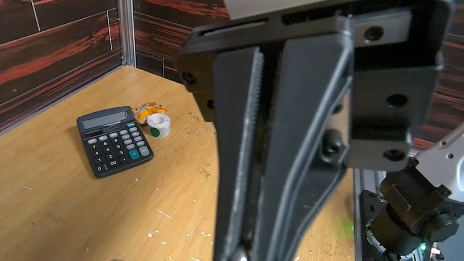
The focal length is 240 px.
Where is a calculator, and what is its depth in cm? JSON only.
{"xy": [117, 147], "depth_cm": 49.6}
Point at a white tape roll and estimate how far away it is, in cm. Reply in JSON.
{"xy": [158, 121], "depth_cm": 56.0}
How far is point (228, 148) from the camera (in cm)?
8.1
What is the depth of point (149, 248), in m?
0.374
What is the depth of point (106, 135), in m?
0.509
